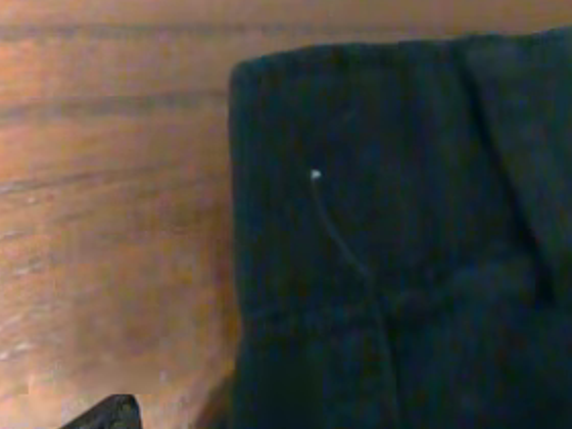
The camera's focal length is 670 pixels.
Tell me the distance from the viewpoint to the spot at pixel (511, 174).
Relative to the camera, the spot at pixel (511, 174) sits at a depth of 15.1 cm.
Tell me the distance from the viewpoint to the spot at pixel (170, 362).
Relative to the camera, the spot at pixel (170, 362) sits at a depth of 14.2 cm.
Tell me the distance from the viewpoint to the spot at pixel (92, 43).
Relative to the camera, the spot at pixel (92, 43) sits at a depth of 14.3 cm.
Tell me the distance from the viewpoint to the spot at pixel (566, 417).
Relative to the camera, the spot at pixel (566, 417) sits at a depth of 14.5 cm.
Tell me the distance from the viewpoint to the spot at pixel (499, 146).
Relative to the camera, the spot at pixel (499, 146) sits at a depth of 15.2 cm.
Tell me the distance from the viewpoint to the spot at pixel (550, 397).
Relative to the camera, the spot at pixel (550, 397) sits at a depth of 14.6 cm.
